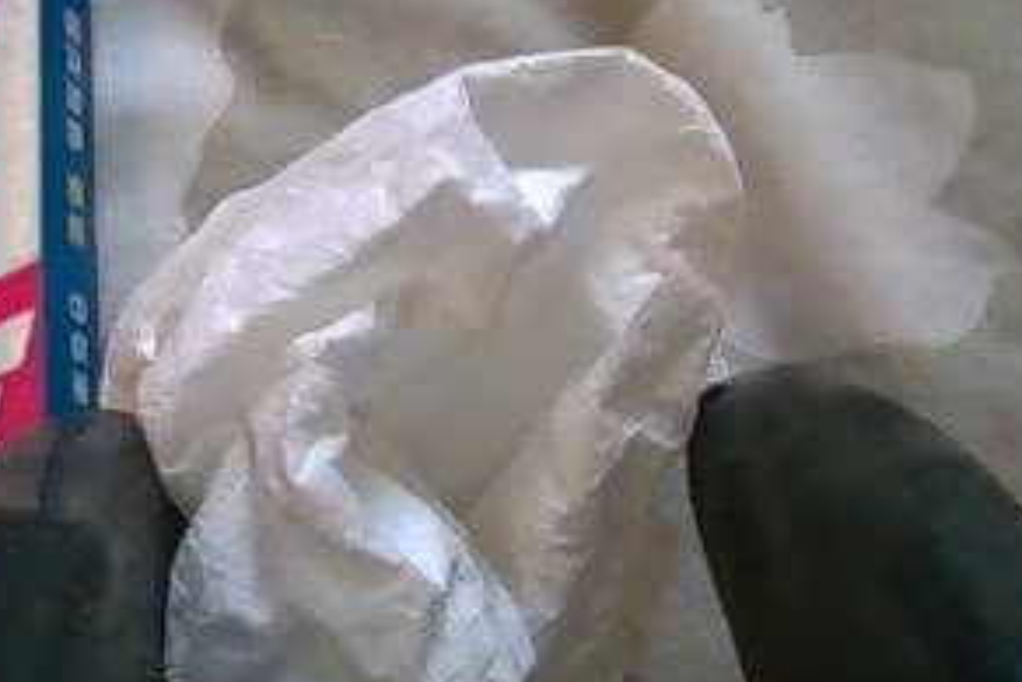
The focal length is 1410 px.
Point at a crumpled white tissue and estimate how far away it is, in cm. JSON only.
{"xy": [421, 424], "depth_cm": 10.2}
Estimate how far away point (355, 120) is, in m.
0.128
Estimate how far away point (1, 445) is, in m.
0.108
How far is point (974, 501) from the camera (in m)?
0.080
